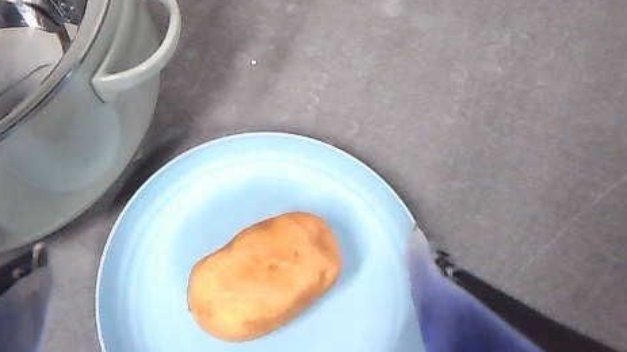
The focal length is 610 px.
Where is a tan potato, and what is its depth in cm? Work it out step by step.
Location: (279, 264)
Edges: (197, 321), (331, 232)
Span in pixels = √((331 - 197)² + (321 - 232)²) = 161 px
Actual span ≈ 9.1 cm
Depth = focal length × actual span / span in pixels = 610 × 9.1 / 161 = 34.5 cm
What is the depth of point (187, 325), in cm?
37.3
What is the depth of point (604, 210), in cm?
38.6
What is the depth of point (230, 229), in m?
0.40
